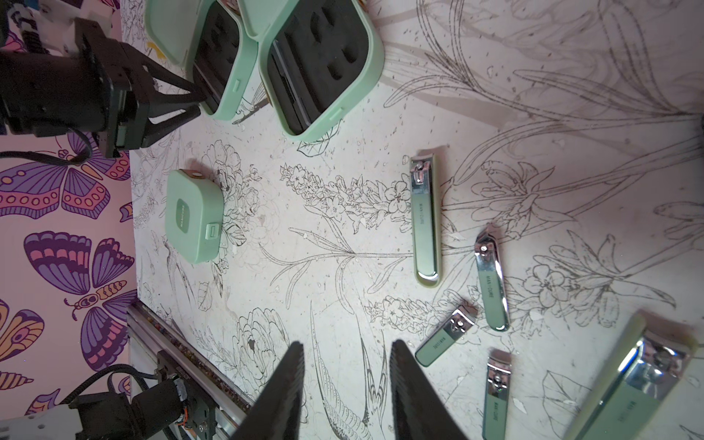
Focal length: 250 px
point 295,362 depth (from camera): 8.2 centimetres
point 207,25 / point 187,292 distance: 36.6 centimetres
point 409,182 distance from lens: 18.4 centimetres
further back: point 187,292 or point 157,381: point 157,381
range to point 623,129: 12.1 centimetres
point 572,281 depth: 13.5 centimetres
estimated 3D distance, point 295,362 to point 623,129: 17.9 centimetres
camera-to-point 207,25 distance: 30.3 centimetres
